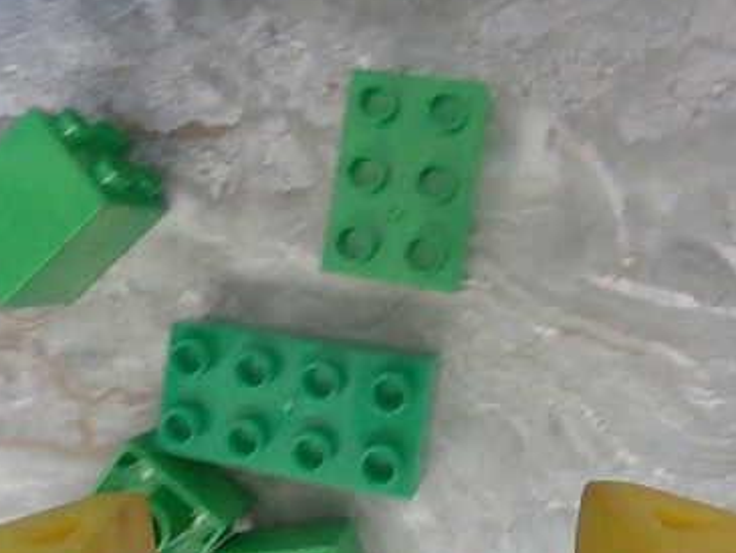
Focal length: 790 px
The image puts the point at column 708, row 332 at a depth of 7.2 in.
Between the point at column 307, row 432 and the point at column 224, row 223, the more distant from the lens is the point at column 224, row 223.
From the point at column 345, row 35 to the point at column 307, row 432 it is 3.9 in.
